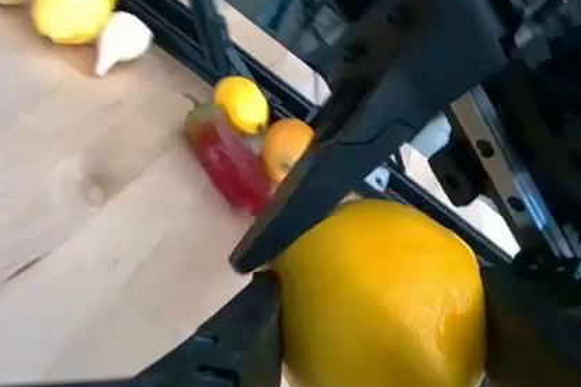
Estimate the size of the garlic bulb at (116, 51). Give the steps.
Real size: about 6.4 cm
Opposite edges: (100, 76), (138, 19)
Apparent size = sqrt((138 - 100)^2 + (76 - 19)^2) = 69 px
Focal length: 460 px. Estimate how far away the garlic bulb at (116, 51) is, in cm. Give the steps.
Depth = focal length * real size / apparent size = 460 * 6.4 / 69 = 42.7 cm
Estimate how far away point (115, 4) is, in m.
0.472
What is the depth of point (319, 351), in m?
0.090
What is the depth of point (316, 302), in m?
0.091
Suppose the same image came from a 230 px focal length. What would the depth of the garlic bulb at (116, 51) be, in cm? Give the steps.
Depth = focal length * real size / apparent size = 230 * 6.4 / 69 = 21.3 cm
